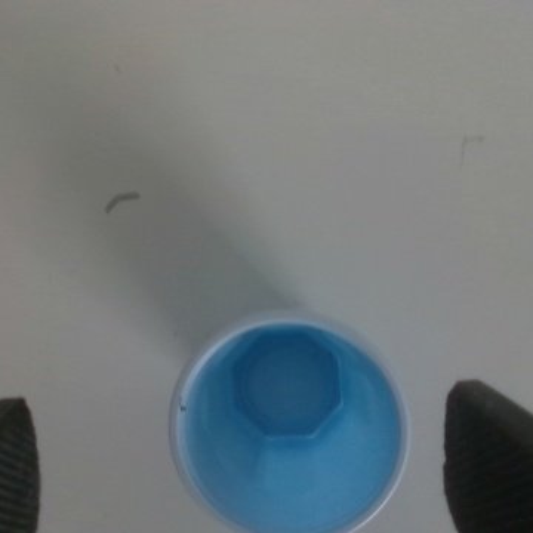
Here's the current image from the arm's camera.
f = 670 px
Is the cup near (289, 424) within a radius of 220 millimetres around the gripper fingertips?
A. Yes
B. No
A. Yes
